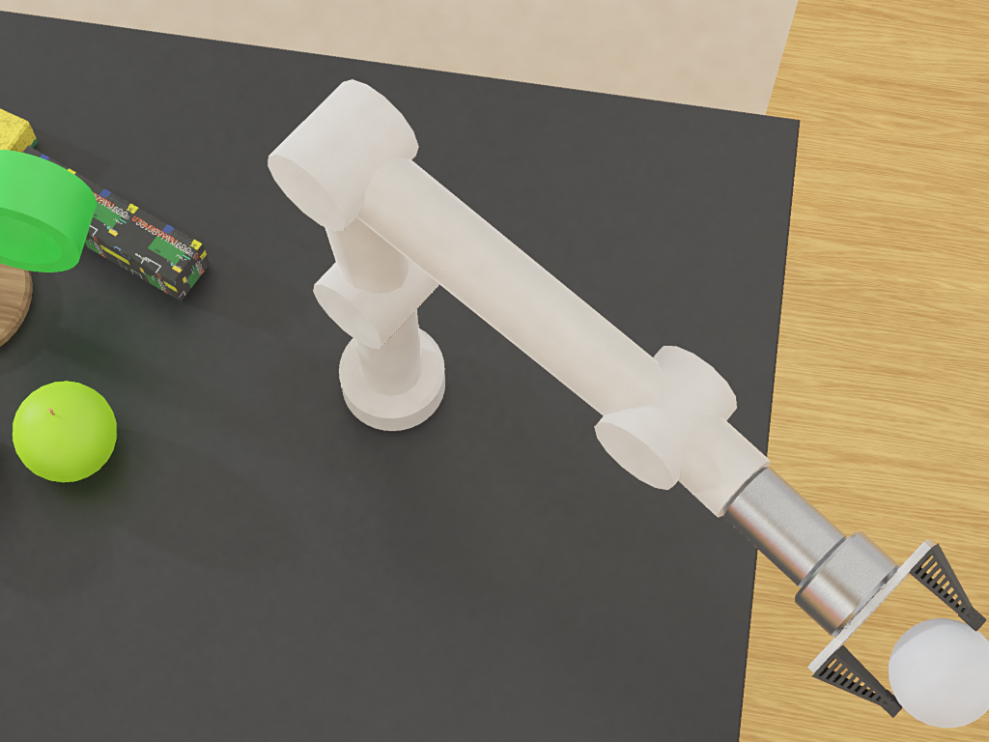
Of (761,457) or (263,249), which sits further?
(263,249)

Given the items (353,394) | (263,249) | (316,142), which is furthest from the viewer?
(263,249)

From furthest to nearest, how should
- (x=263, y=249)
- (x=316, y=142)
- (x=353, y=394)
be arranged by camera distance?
(x=263, y=249) > (x=353, y=394) > (x=316, y=142)

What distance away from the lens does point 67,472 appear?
123.2 centimetres

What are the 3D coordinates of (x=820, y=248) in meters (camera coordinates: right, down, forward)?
(0.469, -0.176, 2.282)

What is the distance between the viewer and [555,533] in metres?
1.26

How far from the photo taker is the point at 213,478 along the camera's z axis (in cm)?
127.9

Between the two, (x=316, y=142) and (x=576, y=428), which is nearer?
(x=316, y=142)

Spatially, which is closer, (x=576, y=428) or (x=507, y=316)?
(x=507, y=316)

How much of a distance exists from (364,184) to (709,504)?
30.1 centimetres

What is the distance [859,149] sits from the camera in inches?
92.49

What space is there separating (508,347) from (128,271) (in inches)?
13.04

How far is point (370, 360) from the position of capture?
1.22 meters

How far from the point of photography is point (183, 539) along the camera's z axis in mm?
1258

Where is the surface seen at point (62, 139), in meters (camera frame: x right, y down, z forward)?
(-0.383, -0.205, 1.407)

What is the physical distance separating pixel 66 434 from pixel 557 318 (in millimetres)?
432

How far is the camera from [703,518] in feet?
4.16

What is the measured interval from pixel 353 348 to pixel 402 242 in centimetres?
29.9

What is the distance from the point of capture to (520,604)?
4.061 ft

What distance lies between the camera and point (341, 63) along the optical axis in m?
1.44

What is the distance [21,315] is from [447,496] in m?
0.39

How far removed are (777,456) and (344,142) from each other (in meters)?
1.30

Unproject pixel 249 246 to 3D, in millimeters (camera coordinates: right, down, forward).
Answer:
(-210, -107, 1364)
